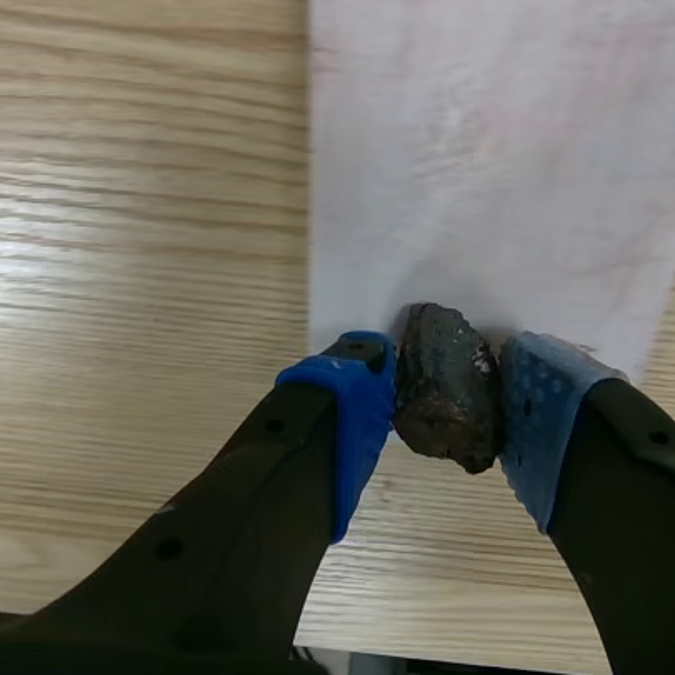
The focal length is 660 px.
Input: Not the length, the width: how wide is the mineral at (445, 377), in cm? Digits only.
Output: 2.0
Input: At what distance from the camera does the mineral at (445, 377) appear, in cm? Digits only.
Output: 12.6
